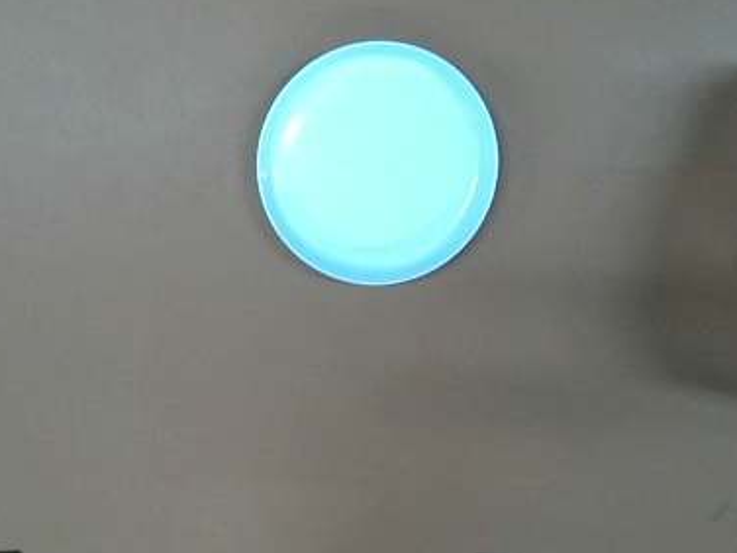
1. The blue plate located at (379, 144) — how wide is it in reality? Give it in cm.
18.5 centimetres
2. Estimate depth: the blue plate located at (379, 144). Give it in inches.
23.4 inches
